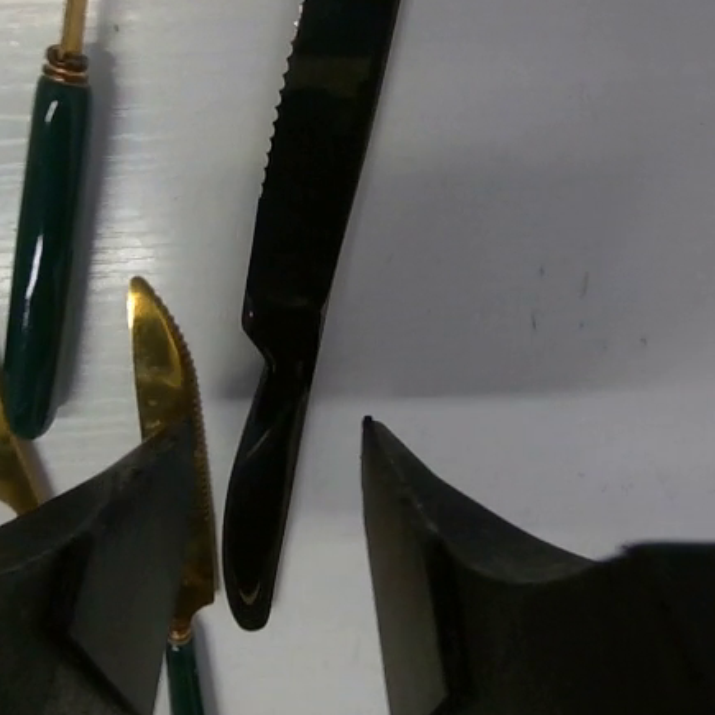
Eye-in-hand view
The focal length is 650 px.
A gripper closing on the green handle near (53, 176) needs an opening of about 1 centimeter.
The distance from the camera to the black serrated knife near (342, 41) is 12 centimeters.
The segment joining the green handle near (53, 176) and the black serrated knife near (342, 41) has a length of 6 centimeters.
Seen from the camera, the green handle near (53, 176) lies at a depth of 12 centimeters.
